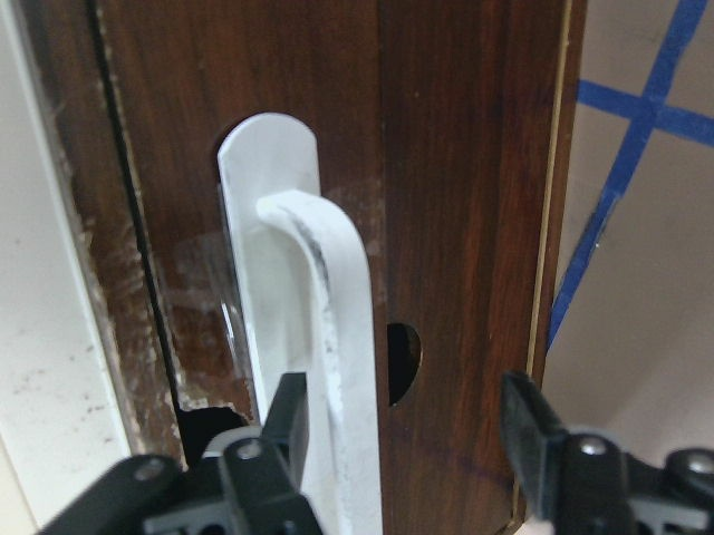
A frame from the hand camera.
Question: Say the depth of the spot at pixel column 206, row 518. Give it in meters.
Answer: Somewhere near 0.099 m.

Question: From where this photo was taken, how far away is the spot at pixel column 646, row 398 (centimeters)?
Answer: 24.6 cm or so.

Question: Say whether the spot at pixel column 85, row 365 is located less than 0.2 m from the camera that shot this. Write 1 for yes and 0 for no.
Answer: 1

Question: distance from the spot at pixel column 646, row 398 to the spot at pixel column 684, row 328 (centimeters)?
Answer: I get 4.3 cm.

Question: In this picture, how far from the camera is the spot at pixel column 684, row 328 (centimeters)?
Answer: Around 22.3 cm.

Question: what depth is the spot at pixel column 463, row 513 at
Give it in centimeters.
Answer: It's 27.9 cm away.

